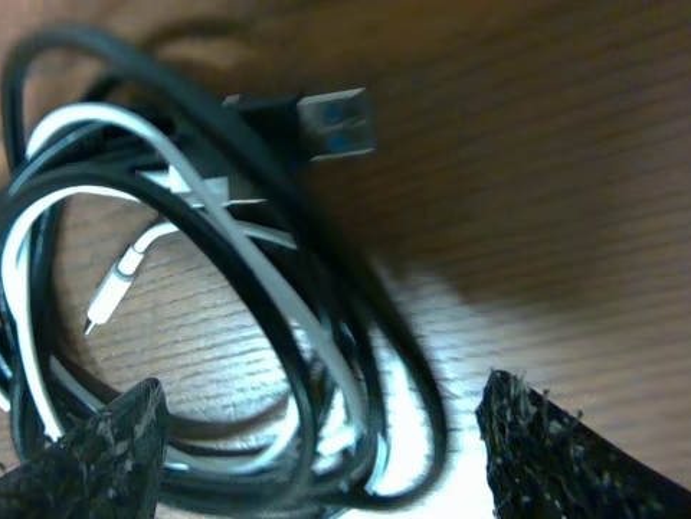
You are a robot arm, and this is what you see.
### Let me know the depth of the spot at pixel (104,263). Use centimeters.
It's roughly 12.9 centimeters from the lens.

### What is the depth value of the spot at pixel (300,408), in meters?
I'd say 0.119 meters.

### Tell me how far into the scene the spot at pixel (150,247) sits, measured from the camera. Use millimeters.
Maybe 127 millimeters.

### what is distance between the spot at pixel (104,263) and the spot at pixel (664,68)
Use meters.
It's about 0.149 meters.

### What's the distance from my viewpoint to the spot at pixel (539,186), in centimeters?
Maybe 11.6 centimeters.

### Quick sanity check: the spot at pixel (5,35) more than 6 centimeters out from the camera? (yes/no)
Yes

